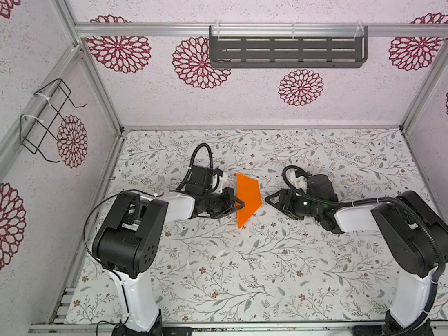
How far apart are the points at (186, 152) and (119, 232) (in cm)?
65.4
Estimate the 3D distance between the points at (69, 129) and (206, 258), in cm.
58.9
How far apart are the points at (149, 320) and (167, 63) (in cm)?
79.3
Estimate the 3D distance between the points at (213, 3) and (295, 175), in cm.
57.1
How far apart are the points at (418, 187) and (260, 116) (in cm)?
64.3
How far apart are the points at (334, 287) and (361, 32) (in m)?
0.76
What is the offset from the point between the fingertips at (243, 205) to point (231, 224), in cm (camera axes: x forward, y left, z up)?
0.1, 3.8, -6.2
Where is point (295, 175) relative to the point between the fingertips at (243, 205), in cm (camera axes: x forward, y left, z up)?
-3.6, -16.2, 9.7
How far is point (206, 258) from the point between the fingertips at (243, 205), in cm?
19.6
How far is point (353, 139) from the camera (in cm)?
121.0
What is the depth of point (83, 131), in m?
1.04
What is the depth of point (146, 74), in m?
1.09
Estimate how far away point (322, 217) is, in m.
0.79
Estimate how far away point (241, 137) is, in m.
1.21
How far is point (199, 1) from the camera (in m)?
0.90
